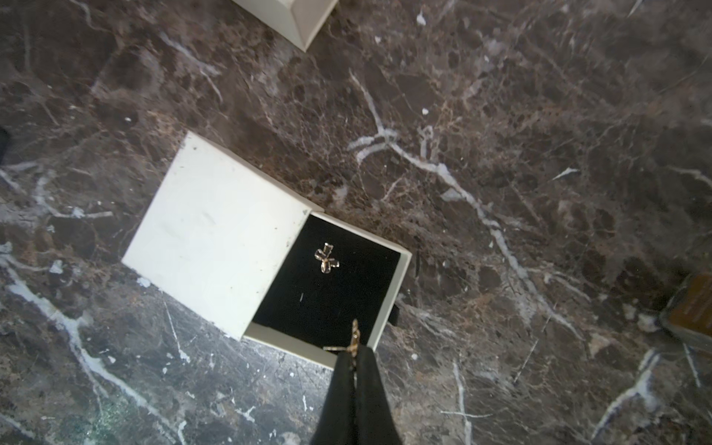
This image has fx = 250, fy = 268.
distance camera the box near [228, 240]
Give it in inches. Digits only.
5.3
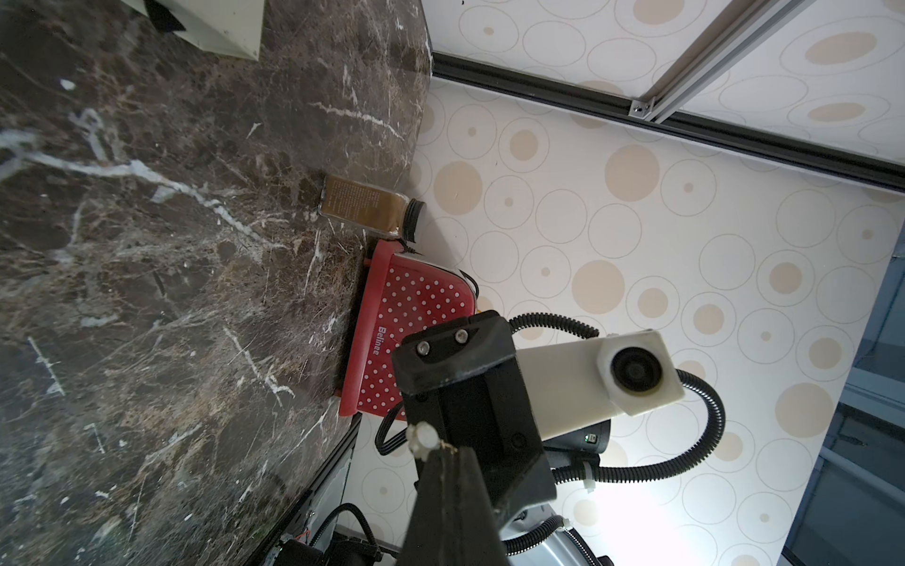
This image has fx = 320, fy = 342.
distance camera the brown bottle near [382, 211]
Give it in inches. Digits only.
12.6
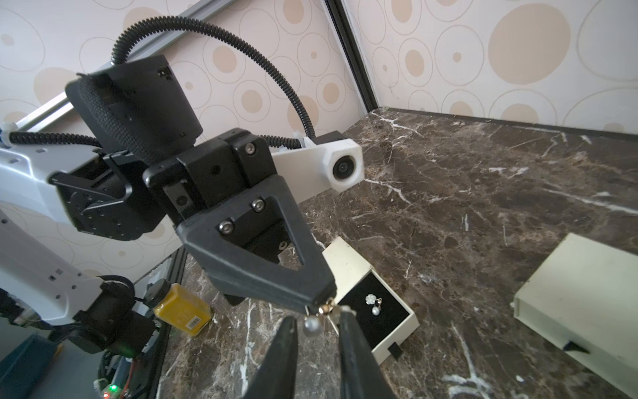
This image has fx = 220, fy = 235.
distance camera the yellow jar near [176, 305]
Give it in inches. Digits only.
14.5
